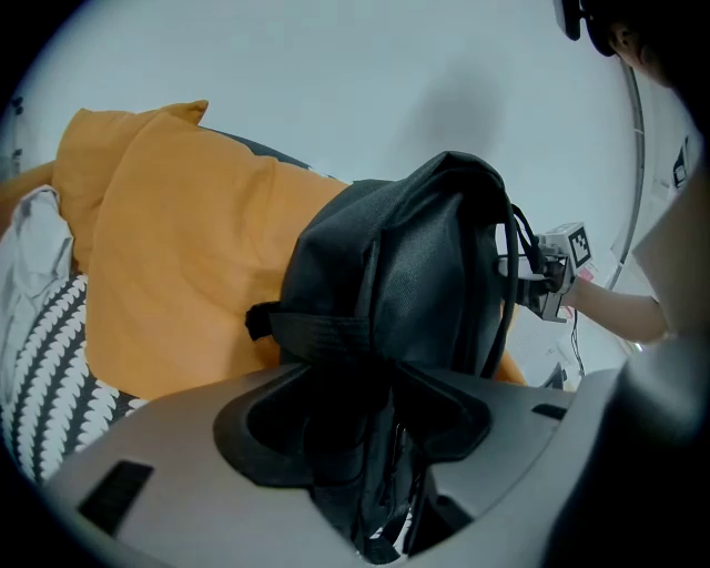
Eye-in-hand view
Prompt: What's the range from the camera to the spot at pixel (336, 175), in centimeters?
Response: About 38.2 cm

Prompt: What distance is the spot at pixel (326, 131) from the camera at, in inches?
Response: About 12.0 in

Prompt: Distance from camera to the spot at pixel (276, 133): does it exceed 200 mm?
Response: Yes

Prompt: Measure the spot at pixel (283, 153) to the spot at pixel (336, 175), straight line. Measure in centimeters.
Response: About 13.9 cm

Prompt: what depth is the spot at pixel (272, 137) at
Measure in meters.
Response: About 0.290 m

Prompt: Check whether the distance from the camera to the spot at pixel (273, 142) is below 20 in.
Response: Yes

